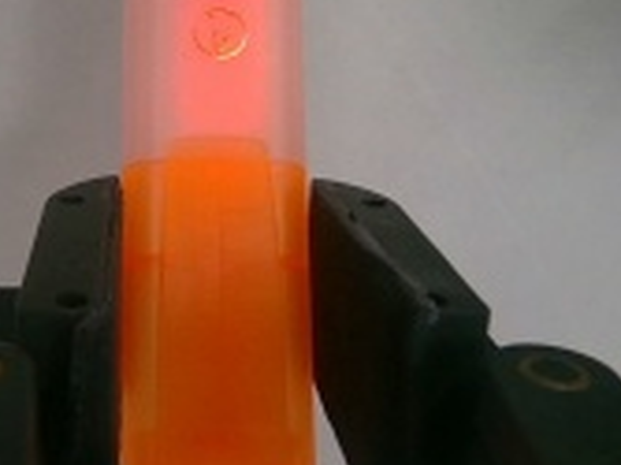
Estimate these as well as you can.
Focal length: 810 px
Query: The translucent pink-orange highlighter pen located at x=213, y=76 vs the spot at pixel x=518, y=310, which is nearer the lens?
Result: The translucent pink-orange highlighter pen located at x=213, y=76
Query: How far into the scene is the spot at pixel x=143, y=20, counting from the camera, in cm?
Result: About 9.4 centimeters
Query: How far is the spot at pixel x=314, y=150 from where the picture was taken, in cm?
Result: About 16.7 centimeters
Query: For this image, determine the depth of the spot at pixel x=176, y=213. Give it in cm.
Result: About 9.2 centimeters
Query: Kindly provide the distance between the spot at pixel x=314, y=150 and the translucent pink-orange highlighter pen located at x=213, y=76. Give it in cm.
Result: About 7.4 centimeters
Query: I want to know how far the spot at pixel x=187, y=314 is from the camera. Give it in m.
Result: About 0.091 meters
